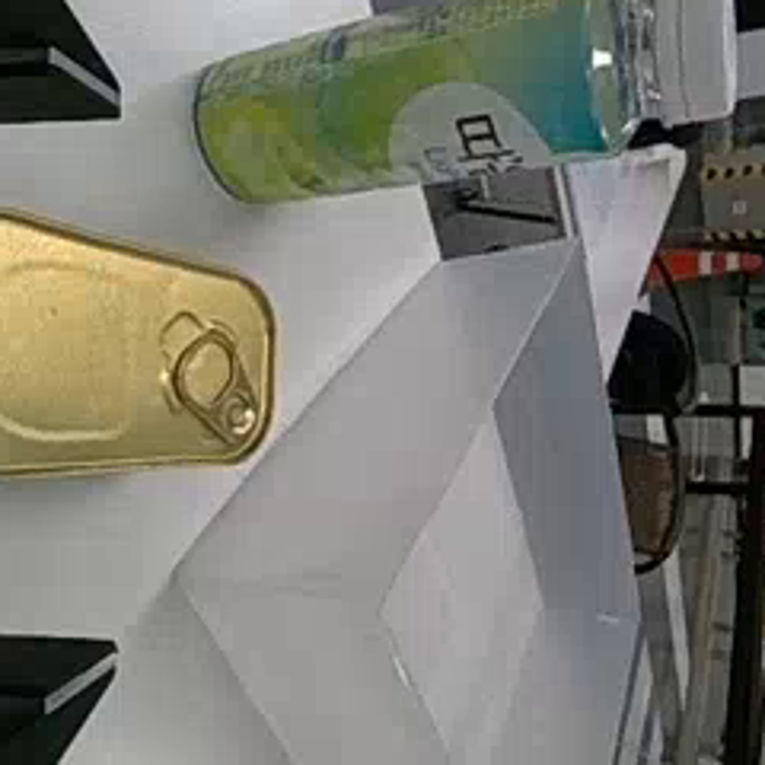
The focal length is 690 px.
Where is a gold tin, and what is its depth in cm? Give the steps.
Pixel: (78, 349)
Edges: (79, 234), (79, 473)
Size in the image = 473 - 234 = 239 px
Actual size ≈ 5.5 cm
Depth = focal length × actual size / size in the image = 690 × 5.5 / 239 = 15.9 cm
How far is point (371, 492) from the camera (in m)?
0.24
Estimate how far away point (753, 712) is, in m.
1.27
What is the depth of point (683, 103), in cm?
19.3
